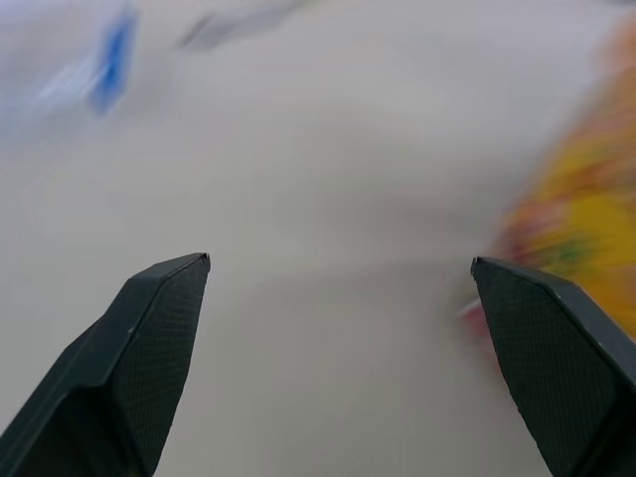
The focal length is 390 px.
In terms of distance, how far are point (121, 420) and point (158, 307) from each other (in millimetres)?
19

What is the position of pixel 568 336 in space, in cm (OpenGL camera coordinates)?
(4.3, -1.7, -6.6)

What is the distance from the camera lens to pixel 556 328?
0.07 meters

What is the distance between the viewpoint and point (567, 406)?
0.216 ft

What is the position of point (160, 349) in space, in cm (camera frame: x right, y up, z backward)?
(-2.8, -2.0, -7.0)

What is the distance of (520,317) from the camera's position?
81 millimetres

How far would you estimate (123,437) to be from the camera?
0.198ft

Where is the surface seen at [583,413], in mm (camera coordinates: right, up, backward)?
(43, -29, -63)

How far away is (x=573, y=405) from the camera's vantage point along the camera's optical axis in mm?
65

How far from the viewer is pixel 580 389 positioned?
0.06 meters

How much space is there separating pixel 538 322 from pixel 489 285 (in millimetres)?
21

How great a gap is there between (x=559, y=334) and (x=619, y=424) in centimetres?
1.6

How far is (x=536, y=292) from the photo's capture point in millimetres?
75

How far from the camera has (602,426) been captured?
0.06 meters

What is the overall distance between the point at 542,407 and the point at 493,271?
32 millimetres

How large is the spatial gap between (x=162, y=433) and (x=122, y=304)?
2.5 centimetres

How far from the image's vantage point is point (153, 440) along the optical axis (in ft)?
0.22
